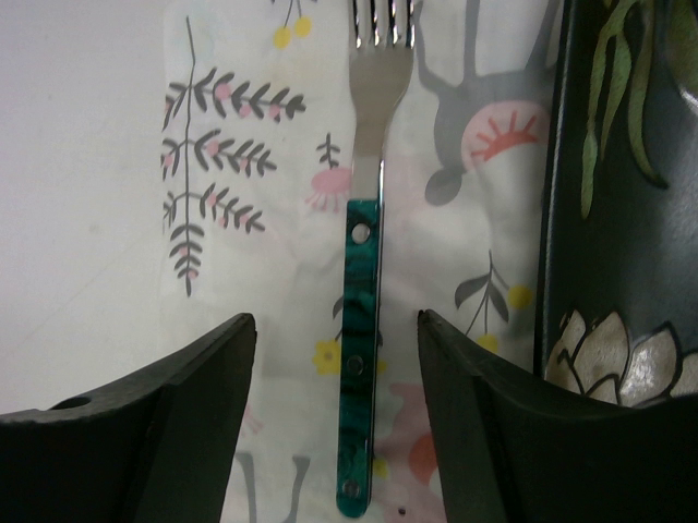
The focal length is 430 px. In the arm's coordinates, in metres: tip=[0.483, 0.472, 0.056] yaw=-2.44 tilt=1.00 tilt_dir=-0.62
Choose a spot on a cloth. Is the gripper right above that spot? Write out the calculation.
Cloth: pixel (257, 133)
Where the gripper would land: (342, 319)
Gap right in the image ≈ -0.035 m
Gap up in the image ≈ 0.073 m
Image right, in the arm's axes = (cos(yaw), sin(yaw)) = (cos(-2.44), sin(-2.44)) = (-0.764, -0.645)
Image up, in the arm's axes = (-sin(yaw), cos(yaw)) = (0.645, -0.764)
Move = gap right × image right + gap up × image up = -0.035 × (-0.764, -0.645) + 0.073 × (0.645, -0.764) = (0.074, -0.033) m
Target = tip + move = (0.483, 0.472) + (0.074, -0.033) = (0.557, 0.439) m
Length of the move = √(0.074² + (-0.033)²) = 0.081 m
Lined up (within 0.02 m)? 0.081 ≥ 0.02, so no
